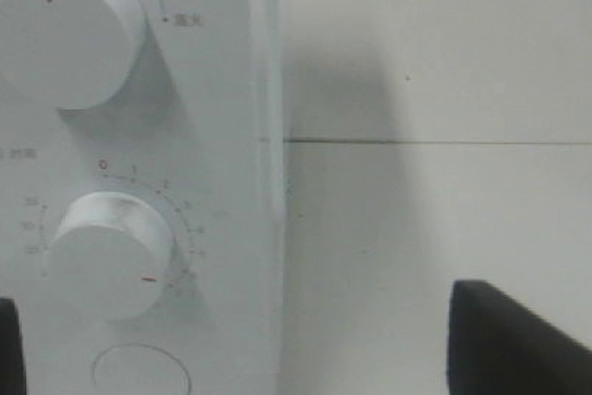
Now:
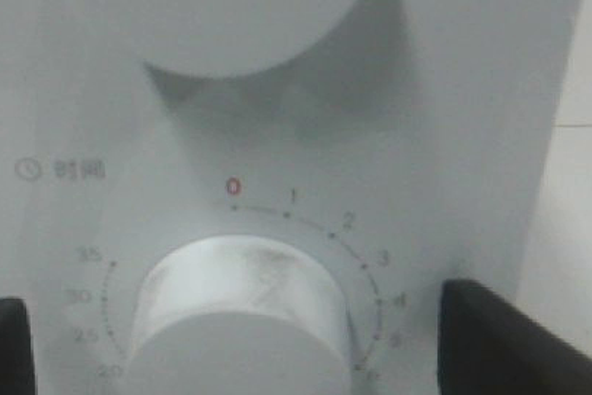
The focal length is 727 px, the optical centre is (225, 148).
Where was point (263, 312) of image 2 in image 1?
[111, 227]
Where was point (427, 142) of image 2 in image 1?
[197, 142]
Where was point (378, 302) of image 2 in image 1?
[188, 230]
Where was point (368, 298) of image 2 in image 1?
[182, 227]
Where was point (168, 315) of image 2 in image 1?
[65, 229]
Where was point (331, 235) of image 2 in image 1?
[157, 191]
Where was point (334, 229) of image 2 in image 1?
[158, 188]
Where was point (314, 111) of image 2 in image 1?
[137, 125]
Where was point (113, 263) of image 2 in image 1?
[44, 206]
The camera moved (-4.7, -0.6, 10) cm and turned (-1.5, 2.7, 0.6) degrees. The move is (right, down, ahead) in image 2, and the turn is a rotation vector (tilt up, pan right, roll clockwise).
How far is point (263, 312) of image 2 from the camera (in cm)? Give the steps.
Same point in image 1: (111, 227)
Lens distortion: small
Corrected for the turn = (111, 227) rotated by (1.5, -2.7, -0.6) degrees = (77, 210)
Disparity in x = 77 - 263 = -186 px
Pixels from centre = 77 - 225 = -148 px
Depth = (focal length · move right - pixels from centre · move ahead) / disparity = (727 · (-4.7) - (-148) · 10) / (-186) = (-3416.9 - (-1480)) / (-186) = -1936.9 / (-186) = 10.4 cm
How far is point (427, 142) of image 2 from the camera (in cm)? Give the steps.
Same point in image 1: (197, 142)
Lens distortion: small
Corrected for the turn = (197, 142) rotated by (1.5, -2.7, -0.6) degrees = (162, 123)
Disparity in x = 162 - 427 = -265 px
Pixels from centre = 162 - 225 = -63 px
Depth = (focal length · move right - pixels from centre · move ahead) / disparity = (727 · (-4.7) - (-63) · 10) / (-265) = (-3416.9 - (-630)) / (-265) = -2786.9 / (-265) = 10.5 cm
